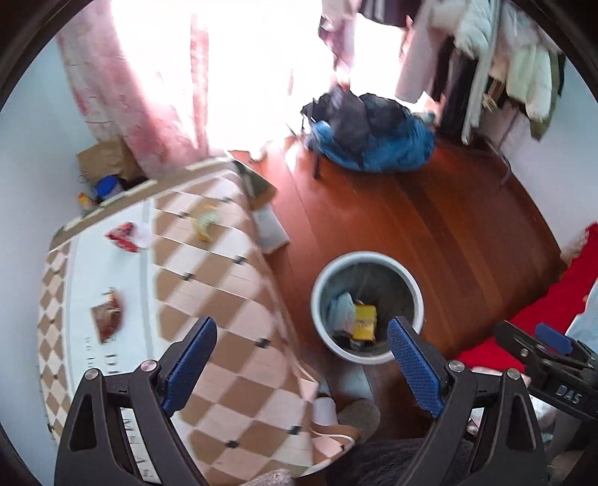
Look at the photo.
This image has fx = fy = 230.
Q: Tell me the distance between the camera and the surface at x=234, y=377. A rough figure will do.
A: 0.25 metres
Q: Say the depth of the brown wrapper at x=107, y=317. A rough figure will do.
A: 0.25 metres
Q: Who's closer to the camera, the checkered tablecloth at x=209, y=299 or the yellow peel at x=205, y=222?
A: the checkered tablecloth
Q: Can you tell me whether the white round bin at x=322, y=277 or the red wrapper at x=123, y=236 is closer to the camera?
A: the red wrapper
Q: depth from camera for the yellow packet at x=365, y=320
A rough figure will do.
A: 0.61 metres
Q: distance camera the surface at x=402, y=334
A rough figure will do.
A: 0.09 metres
